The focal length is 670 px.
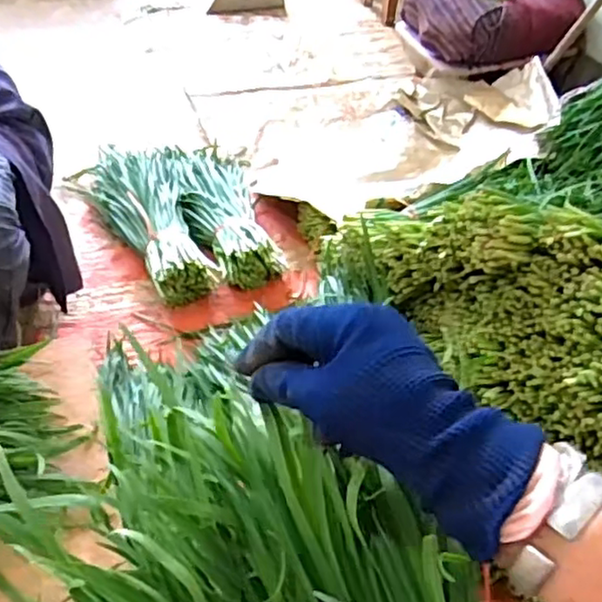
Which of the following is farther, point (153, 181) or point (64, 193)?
point (64, 193)

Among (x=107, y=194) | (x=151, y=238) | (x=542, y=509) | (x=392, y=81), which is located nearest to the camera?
(x=542, y=509)

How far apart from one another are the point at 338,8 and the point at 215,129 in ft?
2.973

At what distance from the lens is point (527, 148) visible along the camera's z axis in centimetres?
127.8

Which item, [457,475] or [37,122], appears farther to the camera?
[37,122]

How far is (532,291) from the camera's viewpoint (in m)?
0.843

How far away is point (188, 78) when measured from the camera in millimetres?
1906

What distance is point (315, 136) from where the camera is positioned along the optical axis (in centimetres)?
166.9

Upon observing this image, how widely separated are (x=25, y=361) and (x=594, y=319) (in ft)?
2.085

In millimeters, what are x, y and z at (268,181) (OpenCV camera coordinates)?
(-71, -263, 1471)

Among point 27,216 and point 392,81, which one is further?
point 392,81

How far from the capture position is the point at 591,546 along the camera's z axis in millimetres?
265

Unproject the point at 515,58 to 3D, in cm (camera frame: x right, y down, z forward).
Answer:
(53.5, -60.5, 165.7)

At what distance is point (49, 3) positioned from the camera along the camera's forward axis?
88.74 inches

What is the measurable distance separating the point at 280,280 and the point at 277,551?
0.905 metres

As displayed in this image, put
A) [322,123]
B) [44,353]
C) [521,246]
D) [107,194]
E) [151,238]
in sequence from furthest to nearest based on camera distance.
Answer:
[322,123] → [107,194] → [151,238] → [521,246] → [44,353]

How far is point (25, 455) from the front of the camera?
0.602 meters

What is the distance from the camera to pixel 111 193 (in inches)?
53.96

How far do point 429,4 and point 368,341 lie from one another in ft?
5.215

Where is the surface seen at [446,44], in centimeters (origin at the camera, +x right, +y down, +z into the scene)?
(36.5, -64.3, 166.9)

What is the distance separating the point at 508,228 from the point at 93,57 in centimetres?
155.9

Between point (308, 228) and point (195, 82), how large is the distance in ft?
2.673

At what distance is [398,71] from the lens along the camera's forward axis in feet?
6.449
